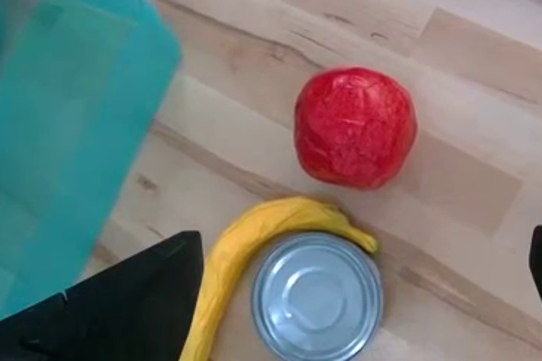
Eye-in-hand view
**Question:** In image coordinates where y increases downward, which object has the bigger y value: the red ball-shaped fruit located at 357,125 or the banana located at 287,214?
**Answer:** the banana

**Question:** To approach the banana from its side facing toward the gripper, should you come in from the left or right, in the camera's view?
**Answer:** right

